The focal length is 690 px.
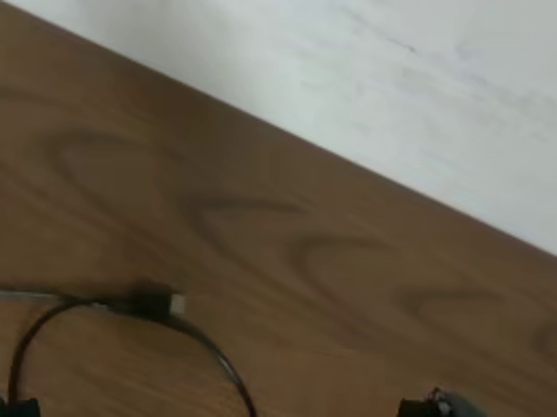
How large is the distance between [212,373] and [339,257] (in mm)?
149

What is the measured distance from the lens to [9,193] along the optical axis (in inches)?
18.19

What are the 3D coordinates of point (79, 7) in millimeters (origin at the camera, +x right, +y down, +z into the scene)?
(-153, -154, 513)

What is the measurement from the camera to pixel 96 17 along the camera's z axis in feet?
1.700

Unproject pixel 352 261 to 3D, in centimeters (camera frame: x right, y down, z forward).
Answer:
(5.9, 4.3, 57.0)

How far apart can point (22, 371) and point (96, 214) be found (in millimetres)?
120

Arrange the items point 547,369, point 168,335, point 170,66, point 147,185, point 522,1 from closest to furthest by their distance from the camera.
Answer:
1. point 522,1
2. point 168,335
3. point 147,185
4. point 170,66
5. point 547,369

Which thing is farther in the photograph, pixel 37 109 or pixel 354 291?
pixel 354 291

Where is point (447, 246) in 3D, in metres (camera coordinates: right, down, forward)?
(0.147, 0.033, 0.622)

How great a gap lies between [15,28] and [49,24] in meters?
0.028

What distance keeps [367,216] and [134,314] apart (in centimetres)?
22.5

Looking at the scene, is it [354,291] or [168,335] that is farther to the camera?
[354,291]

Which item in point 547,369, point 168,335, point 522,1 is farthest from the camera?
point 547,369

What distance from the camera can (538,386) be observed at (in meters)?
0.603

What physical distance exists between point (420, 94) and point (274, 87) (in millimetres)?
113

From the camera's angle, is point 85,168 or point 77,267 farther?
point 85,168

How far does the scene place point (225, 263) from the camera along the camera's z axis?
0.516m

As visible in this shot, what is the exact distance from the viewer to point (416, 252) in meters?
0.603

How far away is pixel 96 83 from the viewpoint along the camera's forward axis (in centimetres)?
52.8

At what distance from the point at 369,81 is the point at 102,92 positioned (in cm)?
20.5

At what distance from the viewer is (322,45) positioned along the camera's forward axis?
0.501 metres

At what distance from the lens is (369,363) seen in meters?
0.538

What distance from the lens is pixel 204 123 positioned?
1.829 ft
